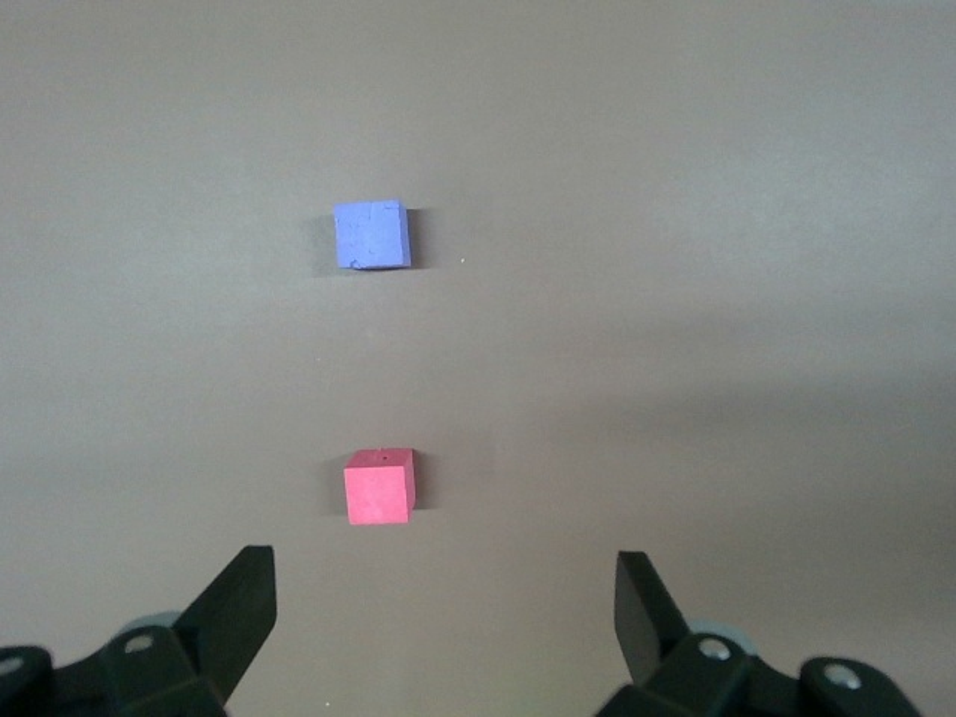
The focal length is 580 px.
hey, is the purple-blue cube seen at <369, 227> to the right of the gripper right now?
no
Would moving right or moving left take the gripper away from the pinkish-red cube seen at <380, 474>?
right
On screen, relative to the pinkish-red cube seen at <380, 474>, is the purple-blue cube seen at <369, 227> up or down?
up
